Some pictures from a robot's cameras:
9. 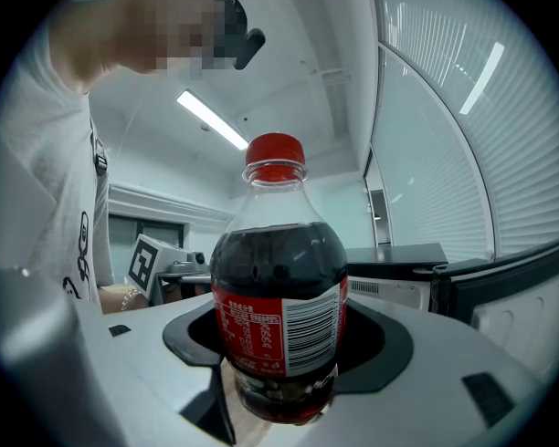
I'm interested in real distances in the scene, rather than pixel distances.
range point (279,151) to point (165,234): 320 cm
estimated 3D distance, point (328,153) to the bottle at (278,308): 306 cm
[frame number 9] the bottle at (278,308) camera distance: 6 cm
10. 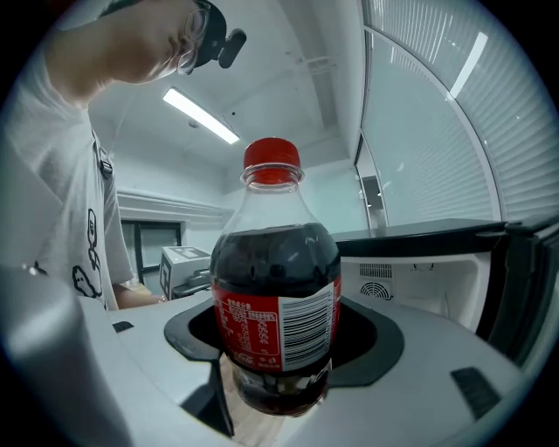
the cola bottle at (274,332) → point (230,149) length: 335 cm
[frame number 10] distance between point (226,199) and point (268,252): 352 cm
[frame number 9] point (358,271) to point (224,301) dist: 19 cm
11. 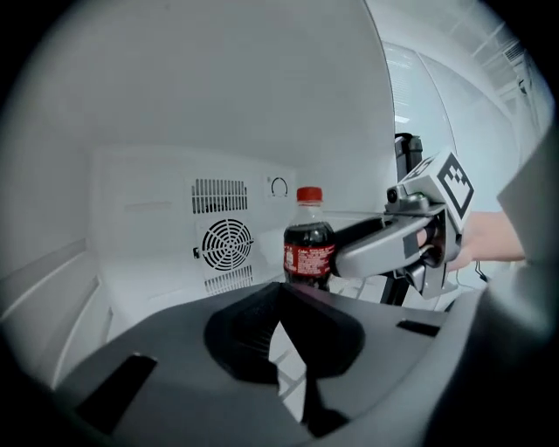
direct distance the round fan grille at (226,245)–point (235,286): 8 cm
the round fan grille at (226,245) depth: 20 cm
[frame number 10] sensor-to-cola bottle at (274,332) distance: 5 cm
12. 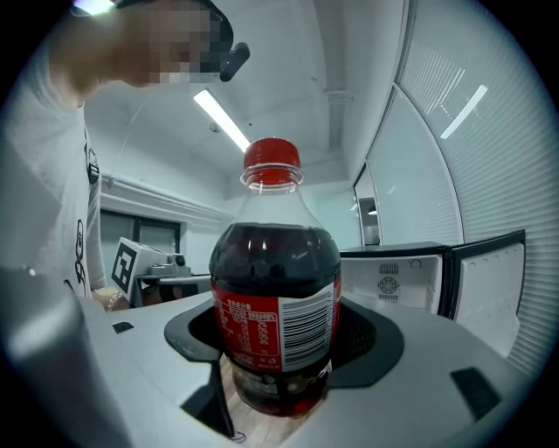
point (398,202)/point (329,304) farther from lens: point (398,202)
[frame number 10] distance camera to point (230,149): 270 cm
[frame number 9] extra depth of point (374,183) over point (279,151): 197 cm
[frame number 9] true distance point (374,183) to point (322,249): 264 cm
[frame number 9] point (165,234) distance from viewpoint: 231 cm
